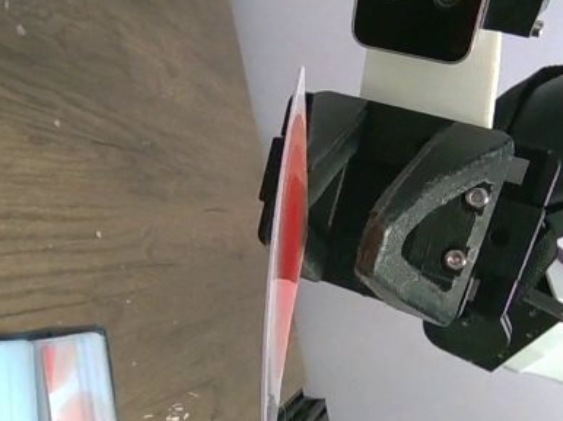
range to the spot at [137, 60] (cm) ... 55.7
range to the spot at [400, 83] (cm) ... 21.3
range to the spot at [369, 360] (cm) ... 85.4
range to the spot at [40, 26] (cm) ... 42.5
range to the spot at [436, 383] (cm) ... 82.4
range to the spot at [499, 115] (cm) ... 27.1
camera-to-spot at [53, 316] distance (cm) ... 36.0
